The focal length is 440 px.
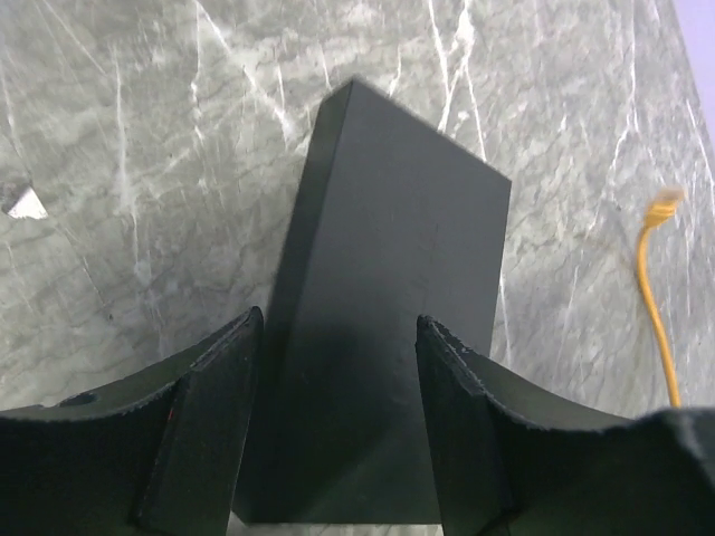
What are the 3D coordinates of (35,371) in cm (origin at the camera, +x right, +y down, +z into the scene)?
(-9.1, 2.8, 12.2)

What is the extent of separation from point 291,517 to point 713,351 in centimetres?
47.6

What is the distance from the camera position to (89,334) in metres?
0.131

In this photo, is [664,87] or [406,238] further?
[664,87]

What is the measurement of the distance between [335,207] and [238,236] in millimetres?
37

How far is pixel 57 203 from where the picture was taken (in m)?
0.129

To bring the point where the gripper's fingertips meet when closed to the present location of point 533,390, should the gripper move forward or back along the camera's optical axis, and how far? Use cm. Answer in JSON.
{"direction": "back", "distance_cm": 6.5}

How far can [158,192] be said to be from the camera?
0.145 m

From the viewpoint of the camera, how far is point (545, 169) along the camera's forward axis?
28.2 centimetres

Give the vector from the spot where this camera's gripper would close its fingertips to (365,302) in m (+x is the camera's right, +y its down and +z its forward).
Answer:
(0.009, -0.007, 0.008)

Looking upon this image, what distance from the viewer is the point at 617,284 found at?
1.067ft

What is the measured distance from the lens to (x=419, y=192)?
7.02 inches

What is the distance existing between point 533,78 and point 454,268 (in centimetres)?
17.7

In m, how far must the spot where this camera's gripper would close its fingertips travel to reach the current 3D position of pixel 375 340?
0.017

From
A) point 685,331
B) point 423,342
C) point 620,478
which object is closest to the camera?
point 620,478

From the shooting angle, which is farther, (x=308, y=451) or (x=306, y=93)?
(x=306, y=93)

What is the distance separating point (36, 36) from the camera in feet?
0.424

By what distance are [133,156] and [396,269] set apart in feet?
0.323

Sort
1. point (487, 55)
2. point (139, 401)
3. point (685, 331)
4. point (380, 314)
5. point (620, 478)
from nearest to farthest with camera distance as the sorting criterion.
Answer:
point (620, 478) → point (139, 401) → point (380, 314) → point (487, 55) → point (685, 331)

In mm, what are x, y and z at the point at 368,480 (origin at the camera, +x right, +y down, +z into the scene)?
(4, 72, 150)

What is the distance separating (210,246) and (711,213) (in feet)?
1.746

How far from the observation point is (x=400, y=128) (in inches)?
7.00

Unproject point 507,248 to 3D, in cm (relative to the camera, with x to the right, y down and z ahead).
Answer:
(8.7, -1.3, 25.1)

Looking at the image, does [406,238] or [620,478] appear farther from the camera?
[406,238]

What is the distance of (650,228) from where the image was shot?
14.51 inches

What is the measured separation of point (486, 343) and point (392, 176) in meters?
0.083

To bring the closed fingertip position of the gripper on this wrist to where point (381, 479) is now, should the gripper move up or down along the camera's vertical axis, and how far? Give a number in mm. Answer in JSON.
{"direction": "down", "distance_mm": 56}
